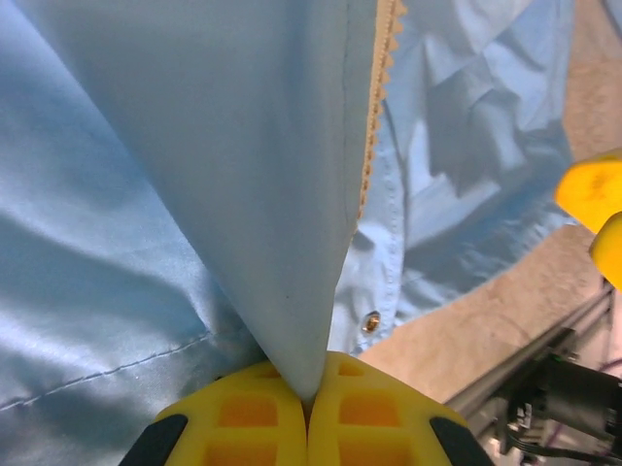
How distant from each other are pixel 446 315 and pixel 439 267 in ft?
0.17

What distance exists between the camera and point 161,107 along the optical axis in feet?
0.33

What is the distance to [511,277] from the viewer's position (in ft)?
1.10

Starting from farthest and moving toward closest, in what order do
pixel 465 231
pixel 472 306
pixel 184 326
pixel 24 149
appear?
pixel 472 306, pixel 465 231, pixel 184 326, pixel 24 149

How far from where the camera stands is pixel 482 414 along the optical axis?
32.9 cm

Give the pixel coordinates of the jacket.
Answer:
(146, 155)

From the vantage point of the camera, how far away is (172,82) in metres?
0.10

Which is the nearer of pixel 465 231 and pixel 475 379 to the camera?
pixel 465 231

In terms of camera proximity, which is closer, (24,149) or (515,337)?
(24,149)

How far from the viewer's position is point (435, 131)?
0.21 m

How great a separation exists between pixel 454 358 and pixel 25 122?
0.29 metres

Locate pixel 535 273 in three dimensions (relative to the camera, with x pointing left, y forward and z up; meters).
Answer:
(-0.228, 0.374, -0.037)

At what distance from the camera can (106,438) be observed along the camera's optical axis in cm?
10.6

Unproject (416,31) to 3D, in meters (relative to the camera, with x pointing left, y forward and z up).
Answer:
(-0.056, 0.188, 0.102)

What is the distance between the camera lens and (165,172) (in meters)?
0.10

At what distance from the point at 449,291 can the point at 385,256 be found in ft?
0.26

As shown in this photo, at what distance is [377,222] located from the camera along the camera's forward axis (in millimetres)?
177

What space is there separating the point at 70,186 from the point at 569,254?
19.74 inches
